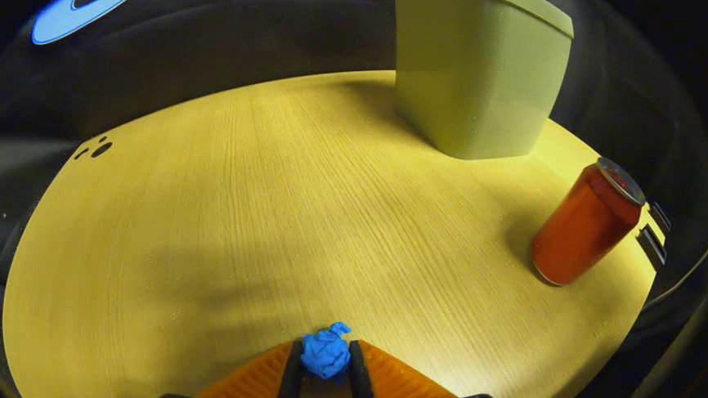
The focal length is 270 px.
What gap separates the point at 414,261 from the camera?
0.185m

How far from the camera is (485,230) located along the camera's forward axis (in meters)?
0.213

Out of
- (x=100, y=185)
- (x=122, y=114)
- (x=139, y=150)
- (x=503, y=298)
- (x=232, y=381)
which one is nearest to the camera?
(x=232, y=381)

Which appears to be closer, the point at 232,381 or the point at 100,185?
the point at 232,381

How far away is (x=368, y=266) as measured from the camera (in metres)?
0.181

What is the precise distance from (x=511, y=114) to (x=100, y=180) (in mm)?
551

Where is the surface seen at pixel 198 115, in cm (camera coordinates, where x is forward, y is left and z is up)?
(37.8, 26.3, 17.6)

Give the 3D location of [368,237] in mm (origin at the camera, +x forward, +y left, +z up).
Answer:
(201, -11, -34)

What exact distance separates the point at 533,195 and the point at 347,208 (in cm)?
22.3

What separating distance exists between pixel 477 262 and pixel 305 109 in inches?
13.25

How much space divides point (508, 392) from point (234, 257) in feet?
0.767

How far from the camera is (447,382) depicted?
115 mm

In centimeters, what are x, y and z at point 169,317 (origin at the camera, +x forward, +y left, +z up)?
(13.1, 12.8, -9.2)

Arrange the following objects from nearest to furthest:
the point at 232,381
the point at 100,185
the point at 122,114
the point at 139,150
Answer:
1. the point at 232,381
2. the point at 100,185
3. the point at 139,150
4. the point at 122,114

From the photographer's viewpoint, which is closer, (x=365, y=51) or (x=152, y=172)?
(x=152, y=172)

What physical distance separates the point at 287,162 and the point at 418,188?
0.457 ft

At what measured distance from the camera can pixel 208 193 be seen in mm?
230

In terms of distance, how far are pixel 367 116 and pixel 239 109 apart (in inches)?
8.29

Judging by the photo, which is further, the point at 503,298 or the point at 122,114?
the point at 122,114

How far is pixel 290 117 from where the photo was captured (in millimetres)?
357

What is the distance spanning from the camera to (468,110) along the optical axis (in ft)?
0.808

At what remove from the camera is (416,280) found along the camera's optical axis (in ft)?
0.567

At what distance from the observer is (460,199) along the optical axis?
0.241m
